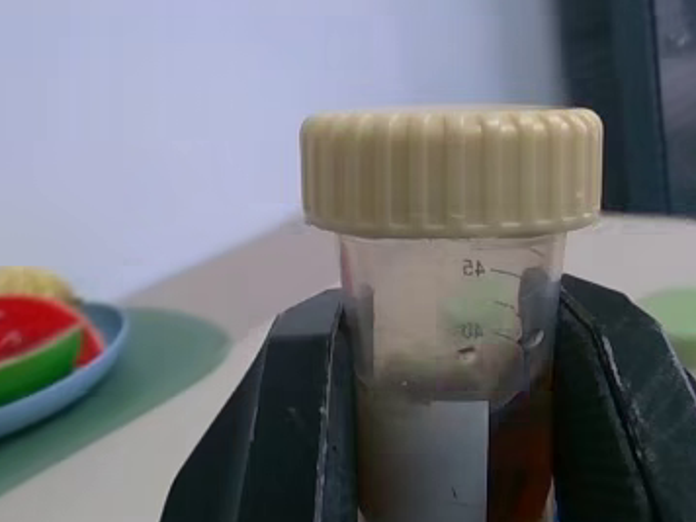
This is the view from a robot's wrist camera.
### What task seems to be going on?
The gripper seems to be grasping or holding a capped plastic tube.

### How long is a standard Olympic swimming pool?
An Olympic swimming pool is 50 metres long.

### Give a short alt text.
A gripper's dark fingers around a clear tube with a cream screw cap, with a blue plate of toy-like food behind.

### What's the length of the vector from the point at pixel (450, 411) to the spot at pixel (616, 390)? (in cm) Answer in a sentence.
A string stretched from the point at pixel (450, 411) to the spot at pixel (616, 390) would measure 1.9 cm.

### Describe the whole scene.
A clear plastic tube with a ribbed cream cap stands between two dark gripper fingers, with some dark liquid-like contents visible low in the tube. Behind it is a pale table with a green round mat and a blue plate holding a red and green item that looks like a watermelon slice. The background has a plain light wall and a dark area at the upper right.

